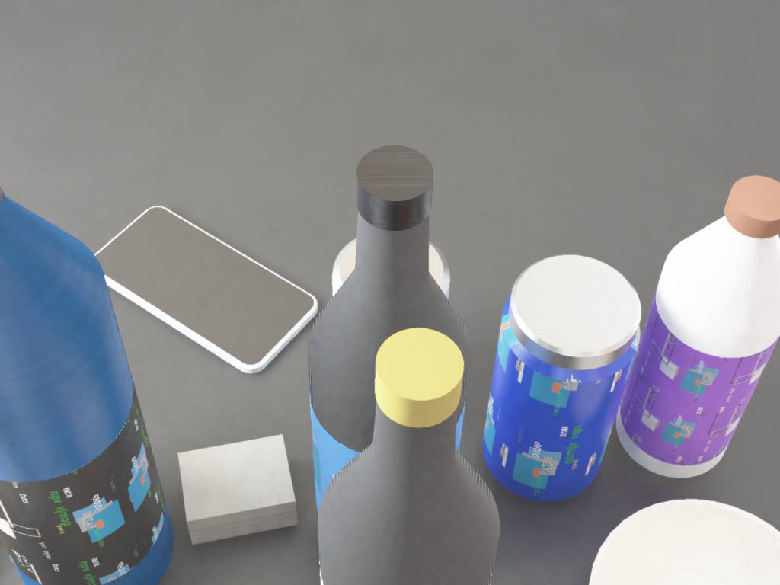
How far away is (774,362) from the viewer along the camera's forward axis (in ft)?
2.533

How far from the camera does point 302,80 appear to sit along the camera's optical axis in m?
0.934

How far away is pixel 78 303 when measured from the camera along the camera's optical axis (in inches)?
19.08

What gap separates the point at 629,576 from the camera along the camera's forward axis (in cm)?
66.3

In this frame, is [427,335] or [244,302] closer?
[427,335]

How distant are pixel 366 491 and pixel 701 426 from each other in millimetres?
288

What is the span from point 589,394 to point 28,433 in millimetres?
280

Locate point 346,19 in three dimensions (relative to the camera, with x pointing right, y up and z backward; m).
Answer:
(-0.036, 0.228, -0.982)

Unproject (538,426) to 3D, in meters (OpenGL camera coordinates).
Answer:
(0.081, -0.073, -0.638)

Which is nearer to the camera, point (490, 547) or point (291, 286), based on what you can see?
point (490, 547)

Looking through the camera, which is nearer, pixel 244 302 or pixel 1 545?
pixel 1 545

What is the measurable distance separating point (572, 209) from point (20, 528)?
455 millimetres

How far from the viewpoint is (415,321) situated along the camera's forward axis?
0.502 metres

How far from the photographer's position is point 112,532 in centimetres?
59.3

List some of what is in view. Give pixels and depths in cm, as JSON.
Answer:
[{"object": "jar", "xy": [559, 375], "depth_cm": 60.0}, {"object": "phone", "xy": [206, 289], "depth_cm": 79.1}]

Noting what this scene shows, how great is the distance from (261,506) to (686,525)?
0.242 meters

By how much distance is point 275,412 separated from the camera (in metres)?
0.741

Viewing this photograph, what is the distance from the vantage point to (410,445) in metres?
0.414
